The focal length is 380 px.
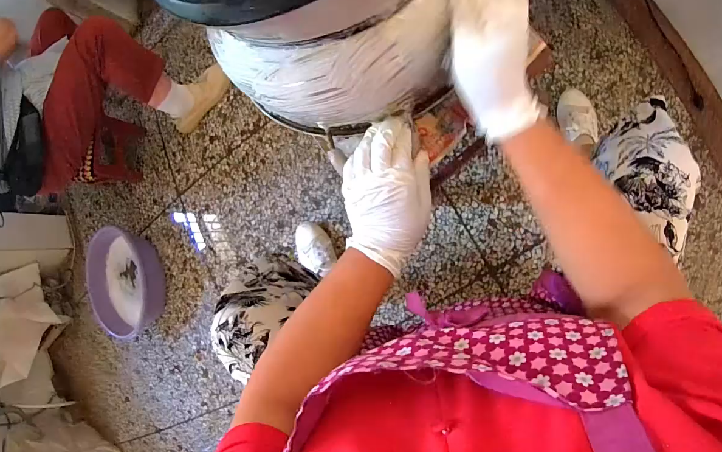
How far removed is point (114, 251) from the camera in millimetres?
1038

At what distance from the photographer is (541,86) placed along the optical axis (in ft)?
2.48

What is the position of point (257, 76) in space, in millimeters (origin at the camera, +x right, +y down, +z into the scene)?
(-99, -134, 315)

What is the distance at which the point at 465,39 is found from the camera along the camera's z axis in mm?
260

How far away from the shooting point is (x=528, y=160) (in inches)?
10.69

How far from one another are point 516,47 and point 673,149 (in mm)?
225

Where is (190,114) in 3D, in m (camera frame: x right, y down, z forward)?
(-0.515, -0.314, 0.994)

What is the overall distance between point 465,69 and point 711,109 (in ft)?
3.00

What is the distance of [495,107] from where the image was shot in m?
0.27

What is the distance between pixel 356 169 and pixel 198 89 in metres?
0.85

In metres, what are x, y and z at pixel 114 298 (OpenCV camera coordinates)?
(-0.861, 0.261, 1.076)

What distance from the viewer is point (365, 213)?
372 mm

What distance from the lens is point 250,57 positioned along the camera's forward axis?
304mm

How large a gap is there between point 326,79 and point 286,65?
0.04 metres

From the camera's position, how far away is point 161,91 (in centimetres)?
87.6

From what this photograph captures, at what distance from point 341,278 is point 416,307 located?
79 millimetres

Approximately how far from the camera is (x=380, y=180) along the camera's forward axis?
0.36m

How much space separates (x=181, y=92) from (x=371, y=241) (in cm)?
86.6
